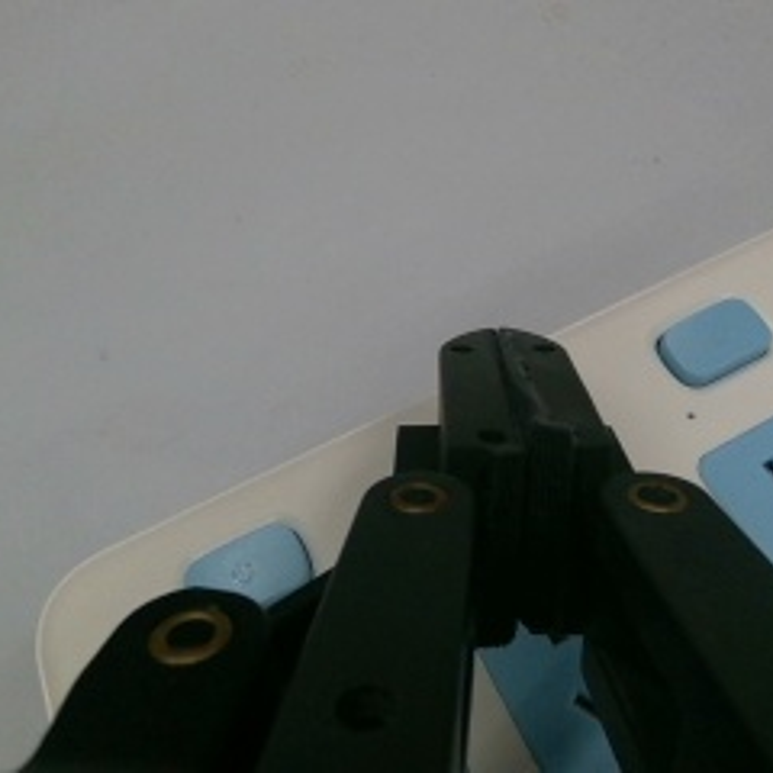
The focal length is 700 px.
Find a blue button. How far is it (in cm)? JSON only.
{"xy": [716, 343], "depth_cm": 11.7}
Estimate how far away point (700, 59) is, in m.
0.197
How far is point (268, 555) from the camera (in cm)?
10.3
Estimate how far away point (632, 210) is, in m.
0.172
